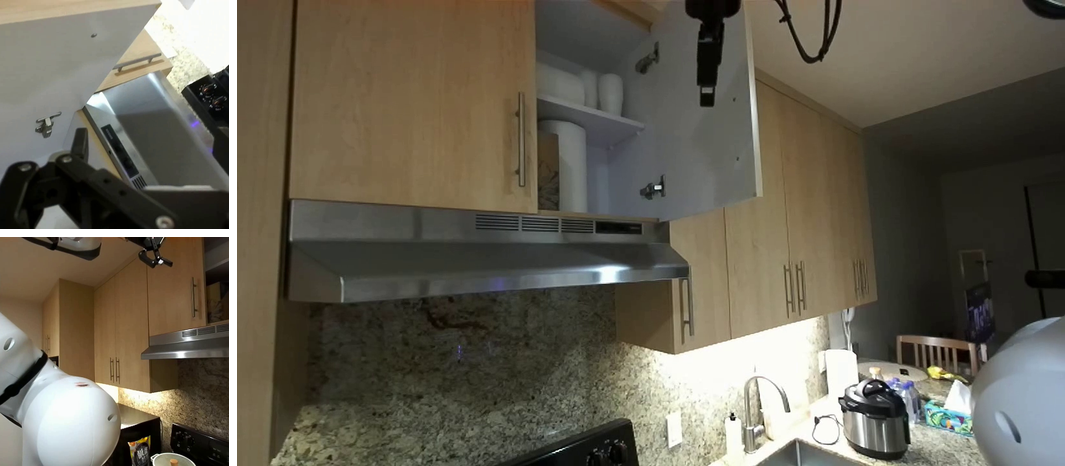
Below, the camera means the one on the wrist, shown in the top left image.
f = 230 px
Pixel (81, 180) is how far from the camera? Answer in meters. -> 0.092 m
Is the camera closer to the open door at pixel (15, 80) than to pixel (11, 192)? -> no
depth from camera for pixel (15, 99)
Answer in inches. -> 14.9 in
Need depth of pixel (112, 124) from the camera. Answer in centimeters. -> 62.5 cm
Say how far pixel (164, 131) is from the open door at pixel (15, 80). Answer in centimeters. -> 36.9 cm
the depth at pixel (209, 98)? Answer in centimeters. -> 110.5 cm
